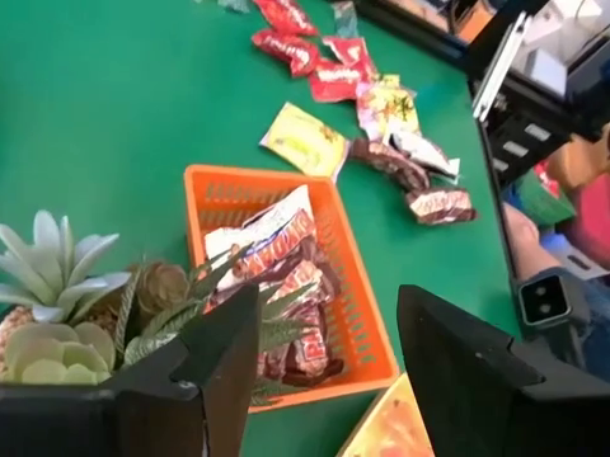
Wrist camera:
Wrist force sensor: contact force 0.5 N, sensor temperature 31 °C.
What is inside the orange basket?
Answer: Wrapped candy bars
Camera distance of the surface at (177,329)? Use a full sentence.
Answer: From the lens, the surface at (177,329) is about 158 millimeters away.
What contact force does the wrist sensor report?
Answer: The wrist sensor reports a contact force of 0.5 N.
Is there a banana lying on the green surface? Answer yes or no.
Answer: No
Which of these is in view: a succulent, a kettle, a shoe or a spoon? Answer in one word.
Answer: Succulent
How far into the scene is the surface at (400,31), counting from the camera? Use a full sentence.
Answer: From the look of it, the surface at (400,31) is 638 millimeters from the camera.
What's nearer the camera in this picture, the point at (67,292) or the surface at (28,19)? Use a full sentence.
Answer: Checking the point at (67,292) against the surface at (28,19), the one with less depth is the point at (67,292).
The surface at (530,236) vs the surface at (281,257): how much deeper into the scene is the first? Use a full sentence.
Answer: The surface at (530,236) sits deeper in the scene than the surface at (281,257), by 366 millimeters.
